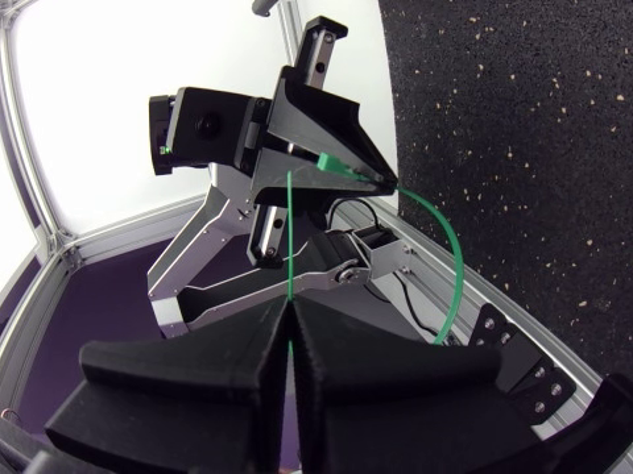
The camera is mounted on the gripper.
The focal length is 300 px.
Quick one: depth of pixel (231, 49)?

About 0.594 m

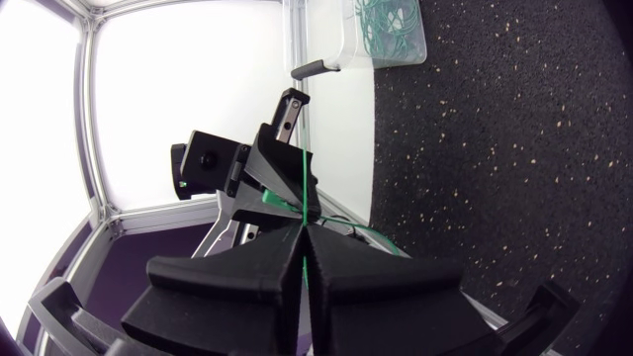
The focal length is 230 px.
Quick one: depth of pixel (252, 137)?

About 0.735 m

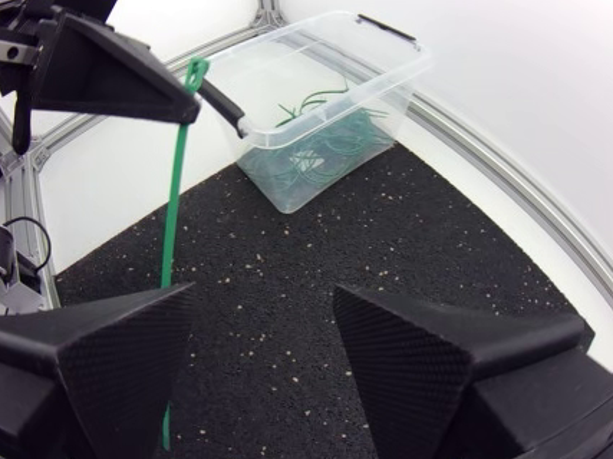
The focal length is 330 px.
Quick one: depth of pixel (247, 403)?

About 0.324 m

